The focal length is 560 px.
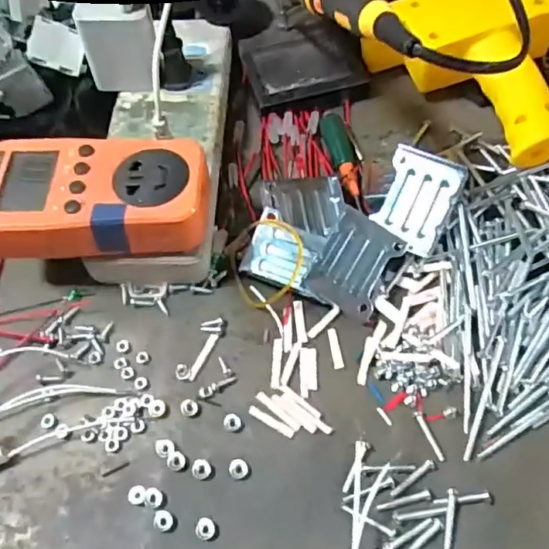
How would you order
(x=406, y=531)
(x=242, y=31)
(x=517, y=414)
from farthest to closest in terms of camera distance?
(x=242, y=31) → (x=517, y=414) → (x=406, y=531)

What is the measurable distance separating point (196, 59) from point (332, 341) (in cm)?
23.5

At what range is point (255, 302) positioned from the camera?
34.1cm

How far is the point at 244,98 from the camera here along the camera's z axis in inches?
17.00

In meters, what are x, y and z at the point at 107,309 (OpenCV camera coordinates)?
(-0.100, 0.021, 0.339)

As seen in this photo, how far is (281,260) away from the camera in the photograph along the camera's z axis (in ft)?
1.110

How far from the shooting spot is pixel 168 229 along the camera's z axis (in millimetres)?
300

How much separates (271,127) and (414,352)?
19.8 cm

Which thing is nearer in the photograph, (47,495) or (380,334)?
(47,495)

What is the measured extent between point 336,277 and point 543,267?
0.408 ft

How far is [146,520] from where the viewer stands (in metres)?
0.277

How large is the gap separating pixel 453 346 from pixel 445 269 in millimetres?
52

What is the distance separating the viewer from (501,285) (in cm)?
33.3

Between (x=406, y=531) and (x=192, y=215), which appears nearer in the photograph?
(x=406, y=531)

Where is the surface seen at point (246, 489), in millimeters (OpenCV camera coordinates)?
(-14, 109, 286)

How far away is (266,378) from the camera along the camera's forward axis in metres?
0.315

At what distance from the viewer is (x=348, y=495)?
0.918 feet

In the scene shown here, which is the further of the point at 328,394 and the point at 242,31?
the point at 242,31

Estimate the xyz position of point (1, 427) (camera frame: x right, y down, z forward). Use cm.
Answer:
(-15.0, 8.4, 30.8)

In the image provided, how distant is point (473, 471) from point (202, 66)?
1.051ft

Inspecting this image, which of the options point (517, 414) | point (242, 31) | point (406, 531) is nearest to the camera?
point (406, 531)

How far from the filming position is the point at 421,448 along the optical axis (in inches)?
11.48

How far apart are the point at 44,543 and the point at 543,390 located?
26.9 centimetres
